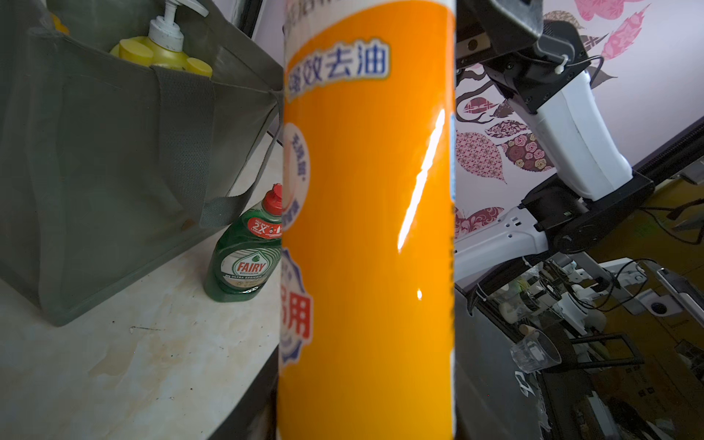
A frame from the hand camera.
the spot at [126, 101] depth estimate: 169 millimetres
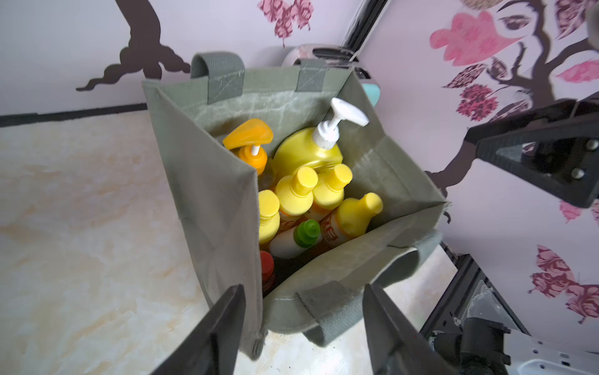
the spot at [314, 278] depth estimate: 181 millimetres
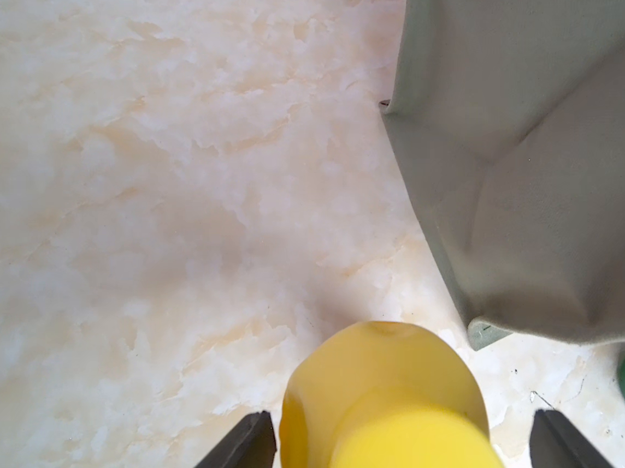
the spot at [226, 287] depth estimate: 299 millimetres
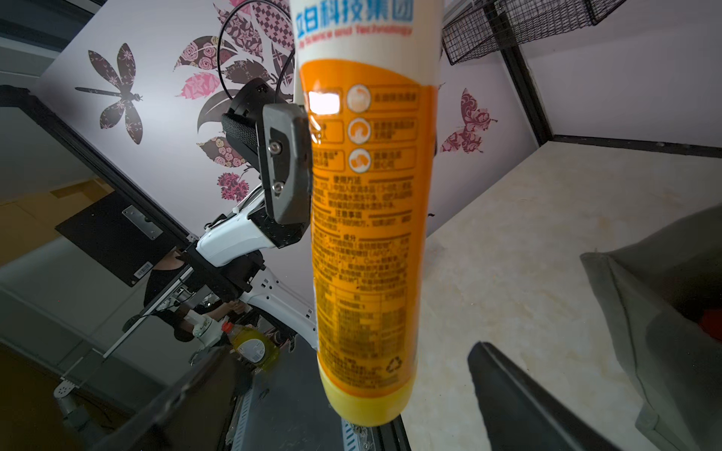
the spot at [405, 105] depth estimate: 71 millimetres
